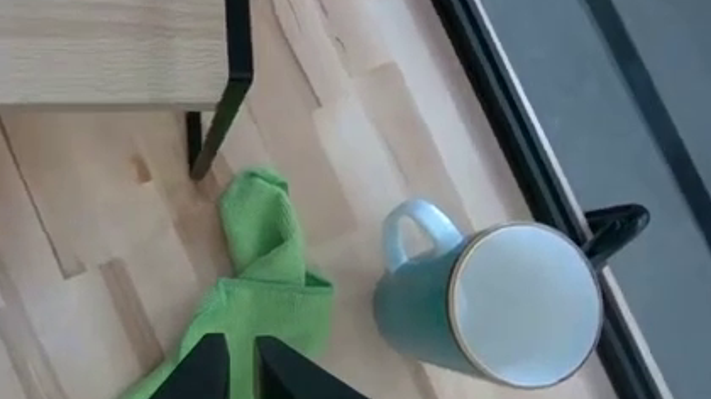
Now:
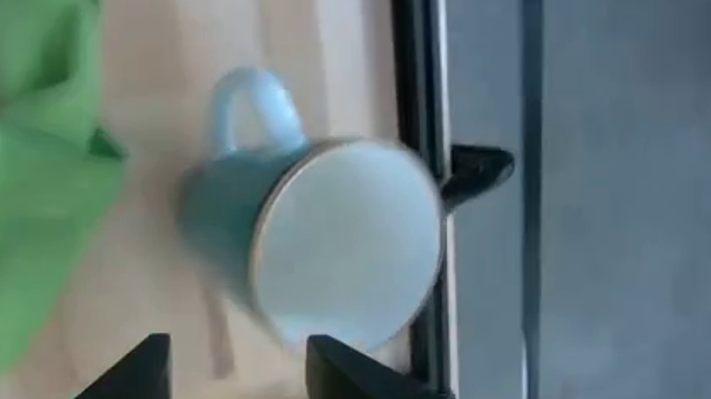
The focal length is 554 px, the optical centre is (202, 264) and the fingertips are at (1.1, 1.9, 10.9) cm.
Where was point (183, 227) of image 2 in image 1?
[380, 323]
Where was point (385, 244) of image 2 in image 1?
[549, 294]
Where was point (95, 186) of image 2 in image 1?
[316, 308]
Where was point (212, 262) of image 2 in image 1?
[413, 341]
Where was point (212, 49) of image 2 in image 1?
[369, 202]
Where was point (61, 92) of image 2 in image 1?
[280, 251]
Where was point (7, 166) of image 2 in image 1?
[254, 307]
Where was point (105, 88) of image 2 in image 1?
[307, 242]
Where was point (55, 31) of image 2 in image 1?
[268, 214]
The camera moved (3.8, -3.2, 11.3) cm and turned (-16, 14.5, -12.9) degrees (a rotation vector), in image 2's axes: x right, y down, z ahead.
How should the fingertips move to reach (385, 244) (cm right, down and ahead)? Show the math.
In image 1: (549, 294)
Lens distortion: small
Corrected for the turn = (549, 294) rotated by (16, -14.5, 12.9) degrees = (382, 198)
Shift in y = 198 - 244 = -46 px
Pixels from centre = 198 - 264 = -66 px
Depth = (focal length · move down - pixels from centre · move ahead) / shift = (554 · (-3.2) - (-66) · 11.3) / (-46) = (-1772.8 - (-745.8)) / (-46) = -1027 / (-46) = 22.3 cm
Right of the camera = (x - centre x) · depth / focal length = (385 - 202) · 22.3 / 554 = 7.4 cm
Down from the camera = (y - centre y) · depth / focal length = (244 - 264) · 22.3 / 554 = -0.8 cm
From the fingertips = (right, down, depth) - fingertips = (7.4, -0.8, 22.3) - (1.1, 1.9, 10.9) = (6.3, -2.7, 11.4) cm
Between the fingers? no
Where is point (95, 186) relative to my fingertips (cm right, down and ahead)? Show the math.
In image 1: (316, 308)
Lens distortion: small
Corrected for the turn = (316, 308) rotated by (16, -14.5, 12.9) degrees = (180, 161)
Shift in x = 180 - 95 = 85 px
Pixels from centre = 180 - 202 = -22 px
Depth = (focal length · move right - pixels from centre · move ahead) / shift = (554 · 3.8 - (-22) · 11.3) / 85 = (2105.2 - (-248.6)) / 85 = 2353.8 / 85 = 27.7 cm
Right of the camera = (x - centre x) · depth / focal length = (95 - 202) · 27.7 / 554 = -5.4 cm
Down from the camera = (y - centre y) · depth / focal length = (186 - 264) · 27.7 / 554 = -3.9 cm
From the fingertips = (right, down, depth) - fingertips = (-5.4, -3.9, 27.7) - (1.1, 1.9, 10.9) = (-6.5, -5.8, 16.8) cm
Between the fingers? no
